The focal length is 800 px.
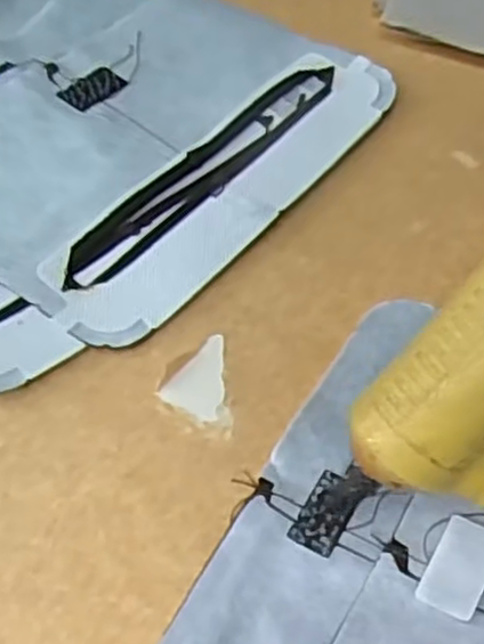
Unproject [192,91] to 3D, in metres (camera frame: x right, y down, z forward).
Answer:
(-0.021, -0.100, 0.374)

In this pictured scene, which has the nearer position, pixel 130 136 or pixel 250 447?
pixel 250 447

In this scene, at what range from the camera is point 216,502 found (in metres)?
0.27

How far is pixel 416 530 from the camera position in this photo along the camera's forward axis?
0.26 m

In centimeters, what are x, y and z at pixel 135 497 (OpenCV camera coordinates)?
(-3.7, 6.2, 27.3)

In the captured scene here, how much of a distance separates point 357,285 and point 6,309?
137 mm

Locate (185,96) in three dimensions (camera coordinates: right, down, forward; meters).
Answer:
(-0.024, -0.097, 0.372)

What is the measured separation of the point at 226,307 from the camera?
321mm

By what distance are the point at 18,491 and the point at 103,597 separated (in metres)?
0.05

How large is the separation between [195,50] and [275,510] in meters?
0.23

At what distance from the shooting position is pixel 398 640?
0.775 feet

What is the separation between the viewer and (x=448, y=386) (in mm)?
222

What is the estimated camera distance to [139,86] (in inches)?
14.87

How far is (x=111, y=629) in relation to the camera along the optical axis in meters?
0.24

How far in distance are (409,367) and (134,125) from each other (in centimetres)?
18.8

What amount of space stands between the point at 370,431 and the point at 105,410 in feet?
0.35

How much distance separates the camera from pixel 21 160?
349 millimetres

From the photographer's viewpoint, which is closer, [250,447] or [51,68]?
[250,447]

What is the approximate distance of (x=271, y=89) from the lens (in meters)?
0.38

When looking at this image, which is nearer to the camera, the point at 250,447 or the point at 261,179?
the point at 250,447

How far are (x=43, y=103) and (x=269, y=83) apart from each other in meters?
0.10
